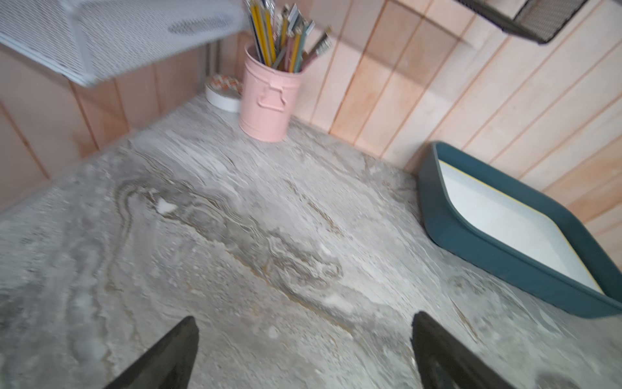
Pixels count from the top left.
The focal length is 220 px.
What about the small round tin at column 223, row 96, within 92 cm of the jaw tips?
Yes
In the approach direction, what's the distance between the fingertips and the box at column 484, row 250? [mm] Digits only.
190
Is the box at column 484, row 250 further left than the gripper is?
No
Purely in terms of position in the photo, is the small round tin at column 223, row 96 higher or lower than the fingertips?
Higher
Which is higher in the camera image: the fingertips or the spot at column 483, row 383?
The fingertips
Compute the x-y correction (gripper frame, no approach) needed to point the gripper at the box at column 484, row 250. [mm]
263 right / 119 down
